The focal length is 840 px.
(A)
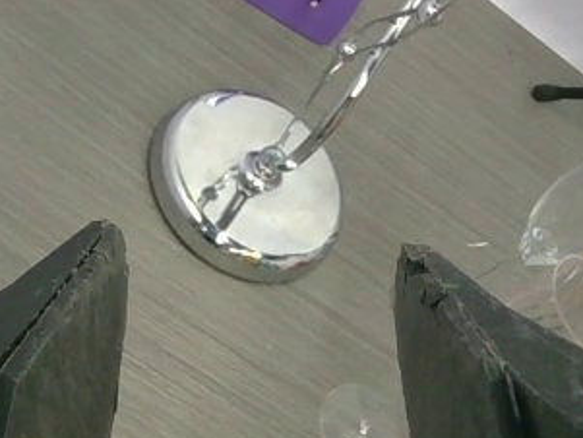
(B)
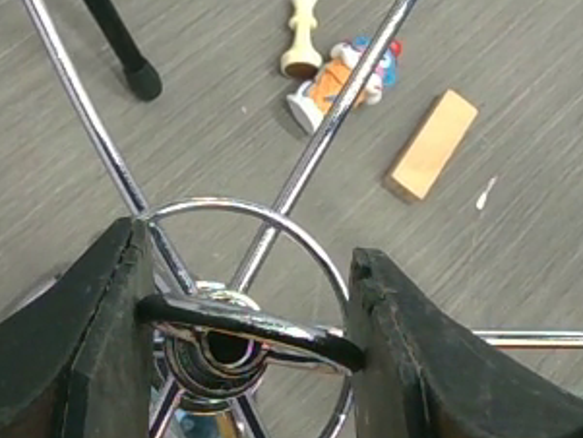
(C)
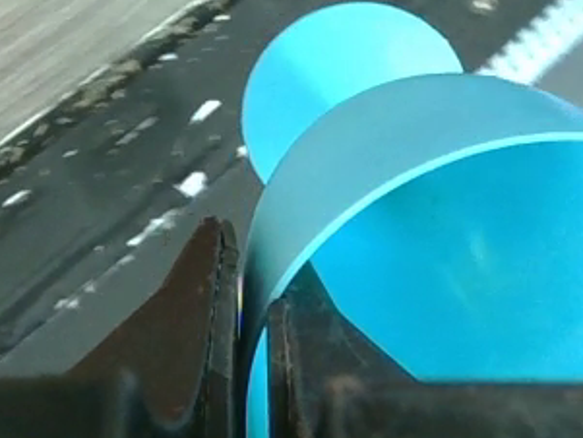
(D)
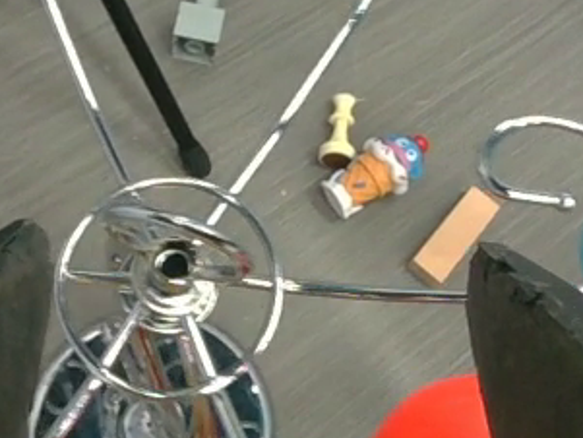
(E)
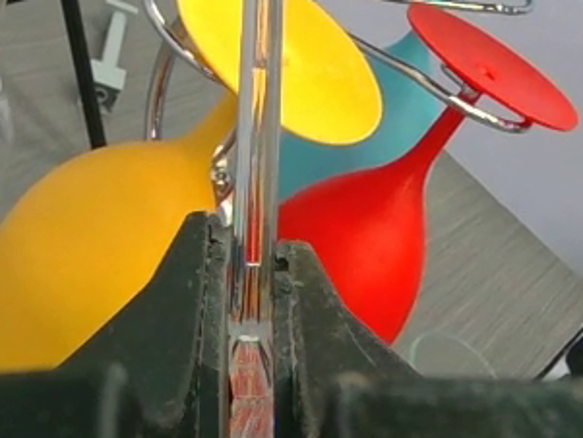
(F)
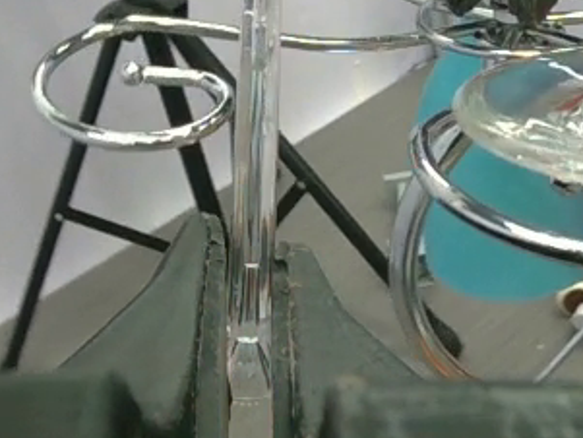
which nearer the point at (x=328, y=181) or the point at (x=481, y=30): the point at (x=481, y=30)
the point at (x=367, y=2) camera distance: 1.001 m
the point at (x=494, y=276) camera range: 0.357 m
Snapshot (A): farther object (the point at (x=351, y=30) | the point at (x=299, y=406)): the point at (x=351, y=30)
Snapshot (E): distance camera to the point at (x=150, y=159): 0.294 m
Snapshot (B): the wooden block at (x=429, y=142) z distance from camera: 0.524 m
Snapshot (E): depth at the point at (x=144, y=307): 0.108 m
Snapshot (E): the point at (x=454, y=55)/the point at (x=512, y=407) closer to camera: the point at (x=512, y=407)
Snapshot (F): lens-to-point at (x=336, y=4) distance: 0.971 m
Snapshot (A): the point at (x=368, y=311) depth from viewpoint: 0.605 m
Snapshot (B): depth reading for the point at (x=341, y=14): 0.543 m
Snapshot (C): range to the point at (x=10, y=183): 0.351 m
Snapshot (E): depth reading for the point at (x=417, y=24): 0.293 m
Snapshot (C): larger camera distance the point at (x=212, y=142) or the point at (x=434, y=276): the point at (x=212, y=142)
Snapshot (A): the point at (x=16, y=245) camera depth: 0.489 m
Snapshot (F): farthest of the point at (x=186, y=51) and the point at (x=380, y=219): the point at (x=380, y=219)
